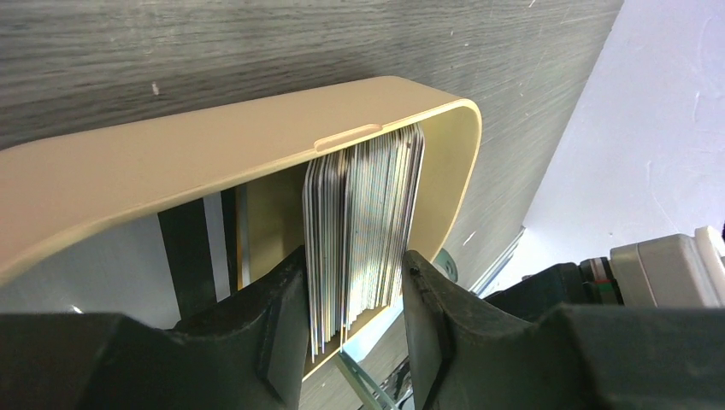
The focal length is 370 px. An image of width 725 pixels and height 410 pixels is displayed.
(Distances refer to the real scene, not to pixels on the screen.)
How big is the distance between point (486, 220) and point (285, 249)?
0.343m

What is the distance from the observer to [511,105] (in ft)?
1.042

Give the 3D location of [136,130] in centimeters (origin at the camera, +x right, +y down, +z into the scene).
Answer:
(-5.6, -1.9, 9.1)

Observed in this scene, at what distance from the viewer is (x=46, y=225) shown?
0.203ft

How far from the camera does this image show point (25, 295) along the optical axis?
93mm

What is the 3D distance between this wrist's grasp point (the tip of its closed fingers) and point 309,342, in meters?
0.039

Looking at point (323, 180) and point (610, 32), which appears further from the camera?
point (610, 32)

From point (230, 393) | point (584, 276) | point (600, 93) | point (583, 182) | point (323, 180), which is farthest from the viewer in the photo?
point (583, 182)

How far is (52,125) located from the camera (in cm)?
8.2

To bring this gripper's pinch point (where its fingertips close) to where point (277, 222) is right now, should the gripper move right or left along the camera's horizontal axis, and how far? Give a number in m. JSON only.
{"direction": "left", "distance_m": 0.032}

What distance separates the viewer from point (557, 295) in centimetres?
17.9

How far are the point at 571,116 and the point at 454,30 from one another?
463 millimetres

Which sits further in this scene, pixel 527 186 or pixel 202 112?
pixel 527 186

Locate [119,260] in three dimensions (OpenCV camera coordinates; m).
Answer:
(-0.071, 0.016, 0.107)

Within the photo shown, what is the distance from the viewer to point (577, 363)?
0.108 feet

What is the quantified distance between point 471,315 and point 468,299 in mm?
13

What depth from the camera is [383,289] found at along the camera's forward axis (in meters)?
0.163

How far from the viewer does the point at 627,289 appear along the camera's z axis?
133 millimetres

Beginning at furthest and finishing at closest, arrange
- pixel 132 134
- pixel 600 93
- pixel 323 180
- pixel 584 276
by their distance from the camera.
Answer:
1. pixel 600 93
2. pixel 584 276
3. pixel 323 180
4. pixel 132 134

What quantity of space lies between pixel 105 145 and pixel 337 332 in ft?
0.364

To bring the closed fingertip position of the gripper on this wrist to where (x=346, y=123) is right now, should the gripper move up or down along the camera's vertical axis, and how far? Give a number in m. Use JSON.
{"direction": "up", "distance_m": 0.042}

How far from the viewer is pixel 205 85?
10.4 centimetres

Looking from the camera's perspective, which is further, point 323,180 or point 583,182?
point 583,182

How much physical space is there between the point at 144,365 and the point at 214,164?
5.2 centimetres

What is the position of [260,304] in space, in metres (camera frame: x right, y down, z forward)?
(-0.023, 0.022, 0.085)

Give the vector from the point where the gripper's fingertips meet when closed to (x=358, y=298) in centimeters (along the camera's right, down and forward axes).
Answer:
(0.1, 2.0, 0.5)

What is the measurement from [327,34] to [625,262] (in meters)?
0.134
